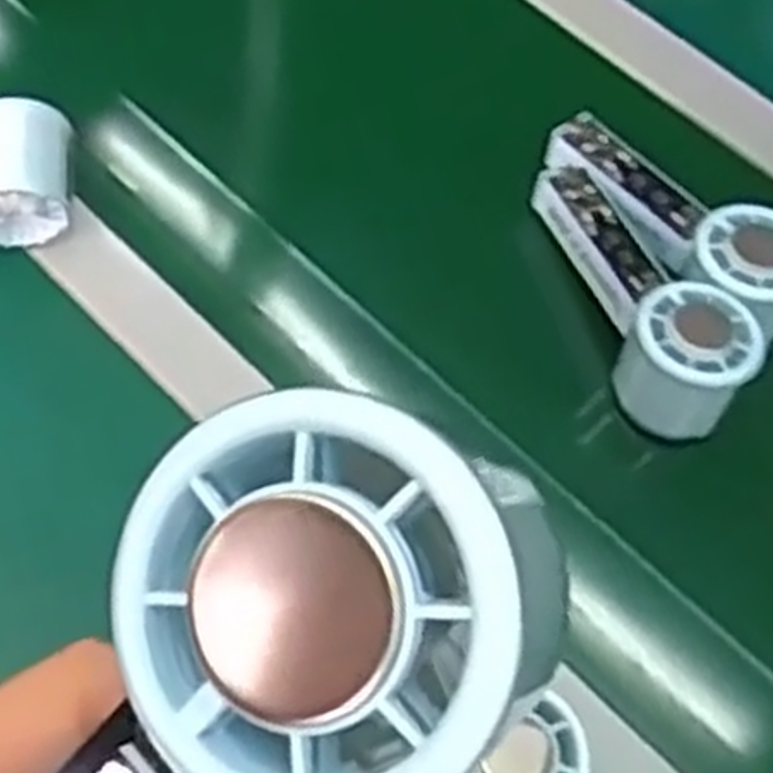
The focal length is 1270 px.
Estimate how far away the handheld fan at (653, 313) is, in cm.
62.4
